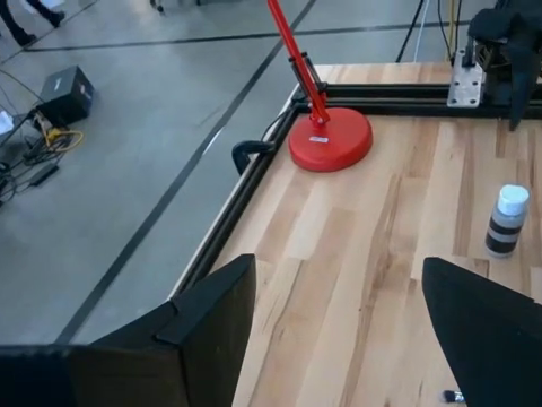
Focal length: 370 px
1. In this image, which is closer: the surface at x=10, y=183 or the surface at x=403, y=101?
surface at x=403, y=101
2. I want to know how far the surface at x=269, y=111 is from the surface at x=38, y=65. Give it in feet.
10.0
3. Estimate the camera's range to the surface at x=269, y=111. Give it in feet.
7.6
